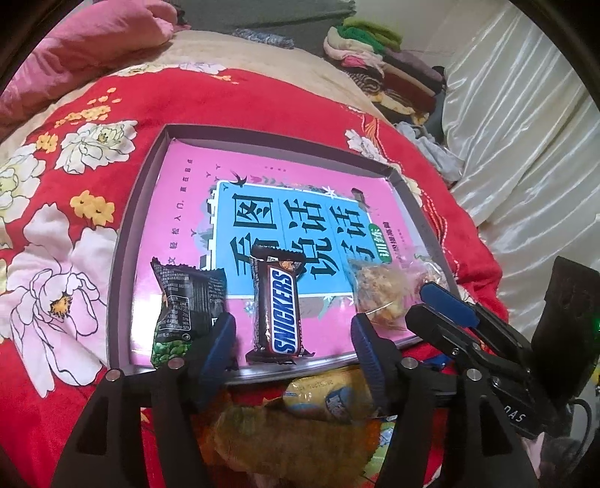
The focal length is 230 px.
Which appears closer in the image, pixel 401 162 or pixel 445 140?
pixel 401 162

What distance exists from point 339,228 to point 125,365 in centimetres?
21.2

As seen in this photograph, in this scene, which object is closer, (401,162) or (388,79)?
(401,162)

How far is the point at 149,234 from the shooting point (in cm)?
14.9

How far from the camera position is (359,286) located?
18.0 cm

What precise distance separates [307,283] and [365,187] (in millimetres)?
171

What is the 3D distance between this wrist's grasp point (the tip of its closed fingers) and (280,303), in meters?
0.017

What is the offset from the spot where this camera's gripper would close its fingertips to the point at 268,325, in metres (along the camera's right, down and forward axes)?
(-0.016, 0.006, 0.004)

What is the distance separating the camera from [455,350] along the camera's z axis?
99 mm

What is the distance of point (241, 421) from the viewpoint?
89 millimetres

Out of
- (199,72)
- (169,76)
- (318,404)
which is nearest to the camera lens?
(318,404)

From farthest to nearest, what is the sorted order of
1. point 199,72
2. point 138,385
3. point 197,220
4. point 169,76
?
point 199,72
point 169,76
point 197,220
point 138,385

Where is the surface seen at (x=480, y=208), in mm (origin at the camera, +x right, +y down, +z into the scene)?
(1132, -297, 1060)

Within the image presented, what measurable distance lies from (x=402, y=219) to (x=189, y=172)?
254 mm

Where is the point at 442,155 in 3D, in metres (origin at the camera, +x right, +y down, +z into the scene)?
(0.899, -0.623, 1.109)

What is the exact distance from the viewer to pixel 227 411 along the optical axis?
92 millimetres

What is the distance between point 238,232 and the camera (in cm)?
18.2

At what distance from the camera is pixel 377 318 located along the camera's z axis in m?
0.163

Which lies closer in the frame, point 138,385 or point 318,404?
point 138,385

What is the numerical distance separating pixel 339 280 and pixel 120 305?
0.165m

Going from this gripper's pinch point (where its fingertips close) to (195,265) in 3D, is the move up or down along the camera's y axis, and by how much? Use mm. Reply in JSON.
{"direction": "up", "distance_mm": 29}

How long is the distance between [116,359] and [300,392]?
0.326 ft

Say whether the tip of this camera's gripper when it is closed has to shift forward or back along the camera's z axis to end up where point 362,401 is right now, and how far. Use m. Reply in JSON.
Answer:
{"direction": "back", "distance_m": 0.023}

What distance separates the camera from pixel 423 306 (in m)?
0.121

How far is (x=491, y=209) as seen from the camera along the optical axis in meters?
1.011

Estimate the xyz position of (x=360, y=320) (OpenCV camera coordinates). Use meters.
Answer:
(0.032, 0.031, 0.108)

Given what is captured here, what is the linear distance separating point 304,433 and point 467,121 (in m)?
1.940
